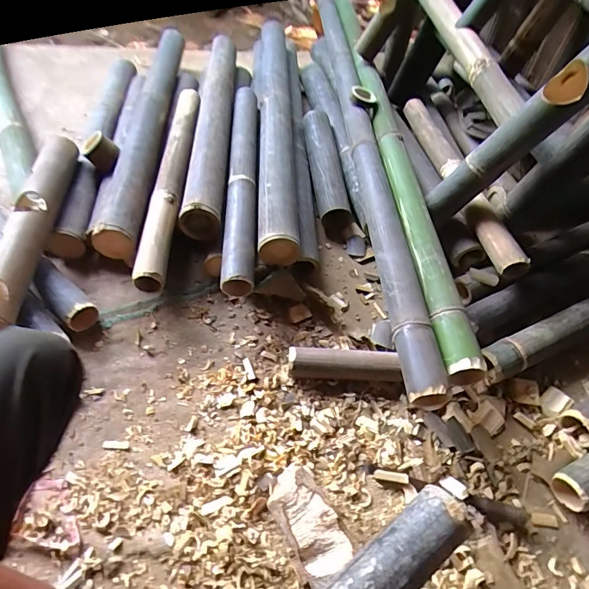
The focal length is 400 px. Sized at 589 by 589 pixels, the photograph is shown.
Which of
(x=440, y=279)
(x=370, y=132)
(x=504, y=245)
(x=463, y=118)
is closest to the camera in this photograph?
(x=440, y=279)

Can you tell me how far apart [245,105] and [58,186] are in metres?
0.48

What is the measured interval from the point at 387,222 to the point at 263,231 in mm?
231

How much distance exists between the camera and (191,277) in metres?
0.81

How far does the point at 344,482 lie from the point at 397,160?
671 millimetres

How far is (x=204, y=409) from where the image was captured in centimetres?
66.9

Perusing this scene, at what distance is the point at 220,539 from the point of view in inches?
21.73

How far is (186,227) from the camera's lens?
2.508ft

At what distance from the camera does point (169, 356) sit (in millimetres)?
715

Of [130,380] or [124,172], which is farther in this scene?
[124,172]

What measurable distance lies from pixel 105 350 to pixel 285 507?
16.34 inches

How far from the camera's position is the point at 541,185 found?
767mm

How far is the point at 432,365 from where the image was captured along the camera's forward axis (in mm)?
571

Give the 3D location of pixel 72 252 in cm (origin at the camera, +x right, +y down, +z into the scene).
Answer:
(-44.7, -8.5, 80.1)

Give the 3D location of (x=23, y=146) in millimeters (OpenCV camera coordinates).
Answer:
(-629, -343, 922)

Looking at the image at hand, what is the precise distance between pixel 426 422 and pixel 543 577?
0.824 feet

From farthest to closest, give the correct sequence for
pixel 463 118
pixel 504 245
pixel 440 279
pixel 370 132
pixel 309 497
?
1. pixel 463 118
2. pixel 370 132
3. pixel 504 245
4. pixel 440 279
5. pixel 309 497

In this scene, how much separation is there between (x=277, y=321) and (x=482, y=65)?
0.64m

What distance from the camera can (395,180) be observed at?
2.760ft

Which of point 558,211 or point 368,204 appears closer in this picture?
point 368,204

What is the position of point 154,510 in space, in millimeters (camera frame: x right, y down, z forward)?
(-203, 313, 578)

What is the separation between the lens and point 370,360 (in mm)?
693
